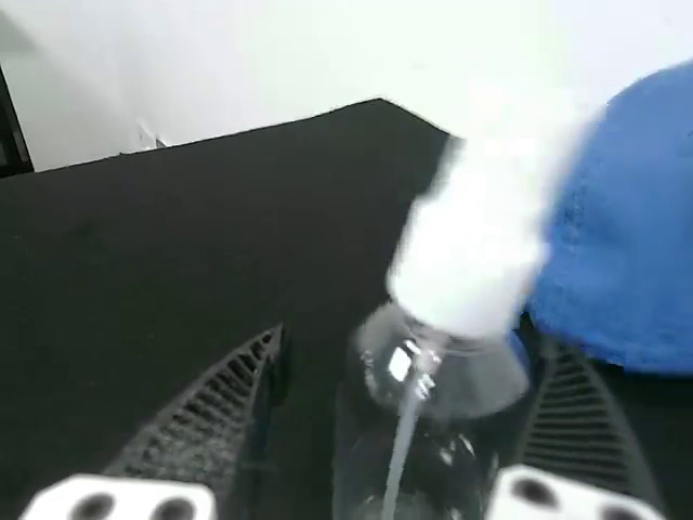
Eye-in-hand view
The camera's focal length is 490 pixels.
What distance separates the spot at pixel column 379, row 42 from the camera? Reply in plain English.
Close to 49.1 cm.
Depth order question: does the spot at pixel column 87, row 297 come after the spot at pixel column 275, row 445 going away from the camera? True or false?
true
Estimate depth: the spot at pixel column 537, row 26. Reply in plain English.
Maybe 37.2 cm.
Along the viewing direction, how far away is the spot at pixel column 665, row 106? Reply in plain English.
The depth is 21.0 cm.
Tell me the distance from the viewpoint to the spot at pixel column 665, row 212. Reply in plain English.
Around 19.4 cm.
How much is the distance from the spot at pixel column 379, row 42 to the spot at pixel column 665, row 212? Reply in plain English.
36.6 cm or so.
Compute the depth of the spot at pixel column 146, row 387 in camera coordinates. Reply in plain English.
Its depth is about 19.1 cm.
